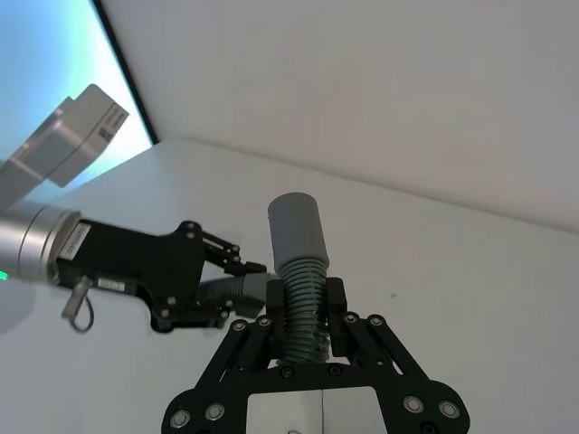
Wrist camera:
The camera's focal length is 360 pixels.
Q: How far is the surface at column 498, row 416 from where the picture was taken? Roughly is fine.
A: Approximately 27 centimetres
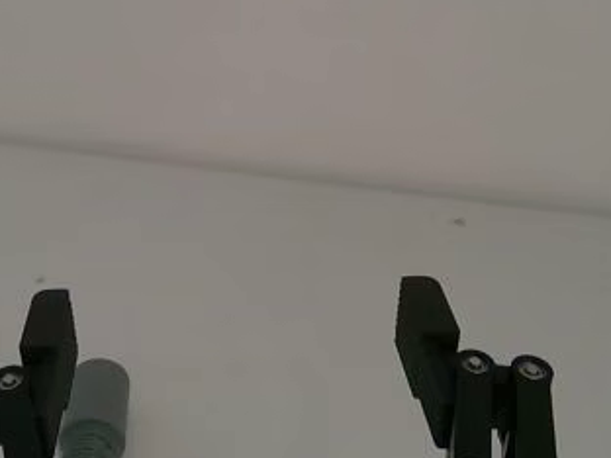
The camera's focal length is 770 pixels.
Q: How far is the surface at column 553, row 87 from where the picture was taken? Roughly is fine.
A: Approximately 61 centimetres
